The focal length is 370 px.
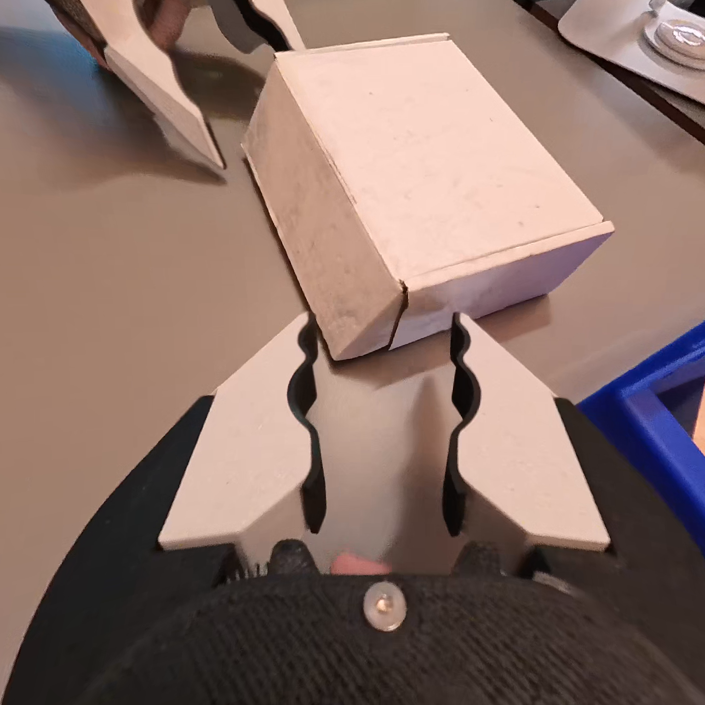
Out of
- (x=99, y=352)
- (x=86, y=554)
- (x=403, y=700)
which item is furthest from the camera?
(x=99, y=352)

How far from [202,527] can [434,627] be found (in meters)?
0.041

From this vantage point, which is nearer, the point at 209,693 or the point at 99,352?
the point at 209,693

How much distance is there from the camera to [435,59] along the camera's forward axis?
0.647 feet

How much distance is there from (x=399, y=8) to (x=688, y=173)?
0.279 m

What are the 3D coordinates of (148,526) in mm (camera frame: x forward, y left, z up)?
(67, 34, -29)

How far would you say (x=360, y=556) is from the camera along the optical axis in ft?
0.475

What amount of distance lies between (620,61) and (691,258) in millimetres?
217

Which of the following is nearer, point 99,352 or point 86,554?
point 86,554

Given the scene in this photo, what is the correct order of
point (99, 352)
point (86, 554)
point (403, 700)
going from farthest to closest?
point (99, 352)
point (86, 554)
point (403, 700)

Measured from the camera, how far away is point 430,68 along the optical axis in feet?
0.633

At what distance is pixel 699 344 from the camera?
100mm

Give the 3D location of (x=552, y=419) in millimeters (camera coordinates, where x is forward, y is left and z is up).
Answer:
(81, -46, -15)

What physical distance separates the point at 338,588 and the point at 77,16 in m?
0.247

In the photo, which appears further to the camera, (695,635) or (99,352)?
(99,352)

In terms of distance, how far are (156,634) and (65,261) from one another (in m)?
0.199

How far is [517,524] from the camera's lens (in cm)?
6.1

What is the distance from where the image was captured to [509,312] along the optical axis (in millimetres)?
195

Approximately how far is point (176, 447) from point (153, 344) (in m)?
0.112

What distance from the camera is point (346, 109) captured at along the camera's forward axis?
174mm

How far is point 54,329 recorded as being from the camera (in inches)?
7.01

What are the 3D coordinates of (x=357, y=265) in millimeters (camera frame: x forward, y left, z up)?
(152, -3, 36)

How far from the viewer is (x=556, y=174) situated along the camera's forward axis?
0.166 m
